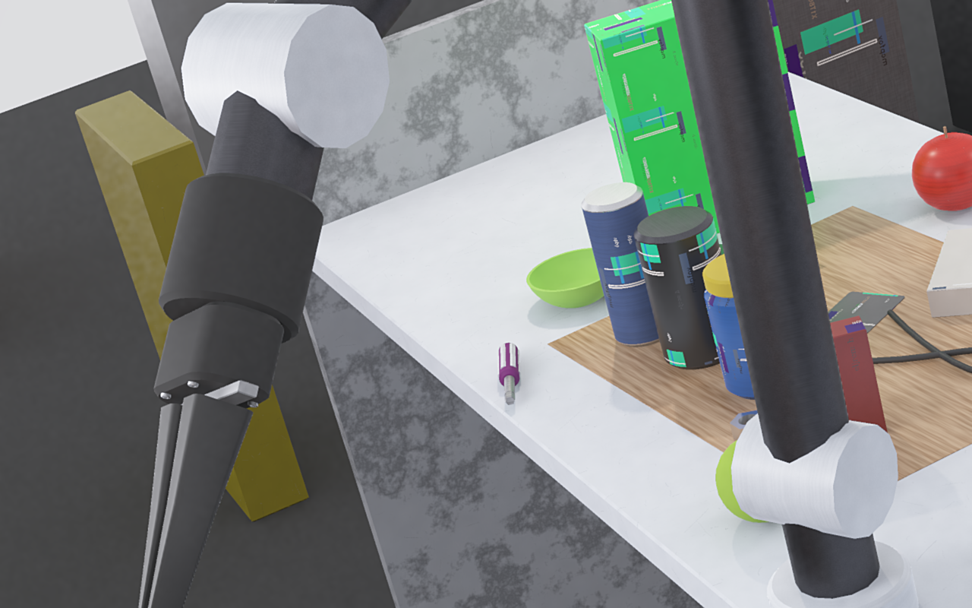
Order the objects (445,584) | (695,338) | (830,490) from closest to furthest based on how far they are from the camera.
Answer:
1. (830,490)
2. (695,338)
3. (445,584)

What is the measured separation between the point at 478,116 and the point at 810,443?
108.5 cm

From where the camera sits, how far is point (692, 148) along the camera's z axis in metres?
2.12

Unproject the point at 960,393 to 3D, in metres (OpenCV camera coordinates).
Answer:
(0.360, 0.068, 1.759)

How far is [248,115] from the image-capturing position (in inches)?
45.24

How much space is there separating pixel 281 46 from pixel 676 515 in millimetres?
675

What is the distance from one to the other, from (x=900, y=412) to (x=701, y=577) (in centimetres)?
24.1

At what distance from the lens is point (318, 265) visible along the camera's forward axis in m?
2.36

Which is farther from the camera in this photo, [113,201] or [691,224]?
[113,201]

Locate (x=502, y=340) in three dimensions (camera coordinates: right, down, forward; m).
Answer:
(0.015, 0.032, 2.059)

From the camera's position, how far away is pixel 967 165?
2.02 meters

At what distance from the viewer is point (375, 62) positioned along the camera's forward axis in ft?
3.86

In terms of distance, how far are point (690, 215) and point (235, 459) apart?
0.84 m

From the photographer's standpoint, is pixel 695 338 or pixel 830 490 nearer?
pixel 830 490

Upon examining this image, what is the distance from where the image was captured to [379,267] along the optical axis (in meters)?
2.29

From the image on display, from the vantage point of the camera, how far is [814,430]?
4.716 feet

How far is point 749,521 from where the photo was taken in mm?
1667

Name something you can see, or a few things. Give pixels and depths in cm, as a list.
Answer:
- can [620, 260]: 193.5 cm
